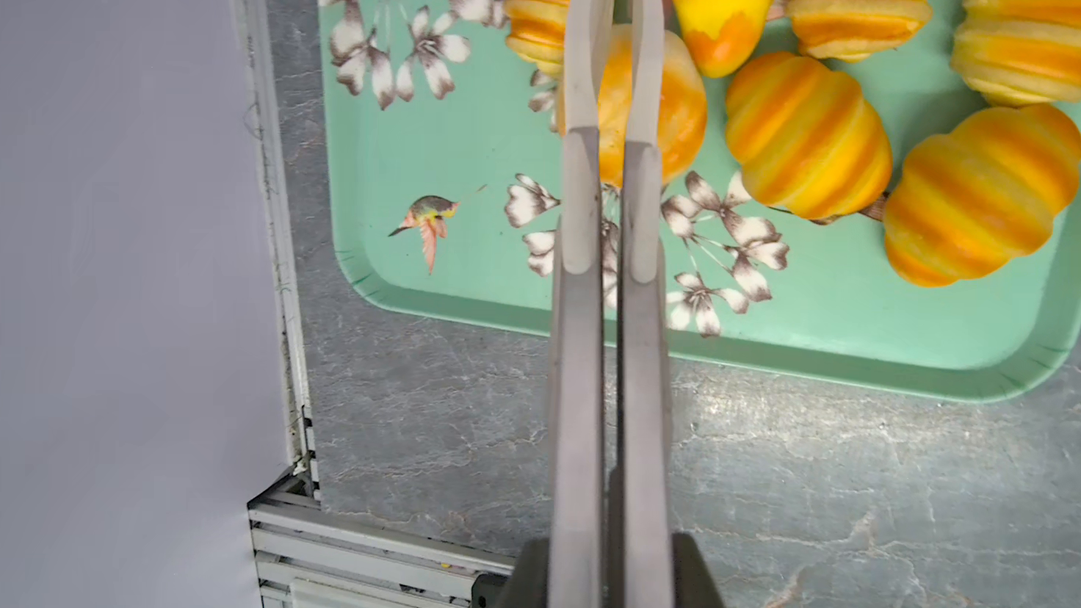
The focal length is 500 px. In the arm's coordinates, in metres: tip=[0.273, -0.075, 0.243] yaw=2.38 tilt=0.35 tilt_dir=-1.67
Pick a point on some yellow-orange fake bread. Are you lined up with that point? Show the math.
Yellow-orange fake bread: pixel (978, 200)
Spot straight below the gripper: (670, 299)
Error right in the image ≈ 0.139 m
Error up in the image ≈ 0.060 m
Image right, in the arm's axes = (cos(yaw), sin(yaw)) = (cos(2.38), sin(2.38)) = (-0.724, 0.690)
Image up, in the arm's axes = (-sin(yaw), cos(yaw)) = (-0.690, -0.724)
Move = error right · image right + error up · image up = 0.139 · (-0.724, 0.690) + 0.060 · (-0.690, -0.724) = (-0.142, 0.052) m
Goal = tip + move = (0.273, -0.075) + (-0.142, 0.052) = (0.131, -0.023) m
Distance to move = √((-0.142)² + 0.052²) = 0.151 m
Lined up (within 0.02 m)? 0.151 ≥ 0.02, so no
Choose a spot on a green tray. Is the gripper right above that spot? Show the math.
Green tray: pixel (973, 341)
Spot straight below the gripper: (670, 299)
Error right in the image ≈ 0.172 m
Error up in the image ≈ -0.015 m
Image right, in the arm's axes = (cos(yaw), sin(yaw)) = (cos(2.38), sin(2.38)) = (-0.724, 0.690)
Image up, in the arm's axes = (-sin(yaw), cos(yaw)) = (-0.690, -0.724)
Move = error right · image right + error up · image up = 0.172 · (-0.724, 0.690) + (-0.015) · (-0.690, -0.724) = (-0.114, 0.130) m
Goal = tip + move = (0.273, -0.075) + (-0.114, 0.130) = (0.159, 0.055) m
Distance to move = √((-0.114)² + 0.130²) = 0.173 m
Lined up (within 0.02 m)? 0.173 ≥ 0.02, so no
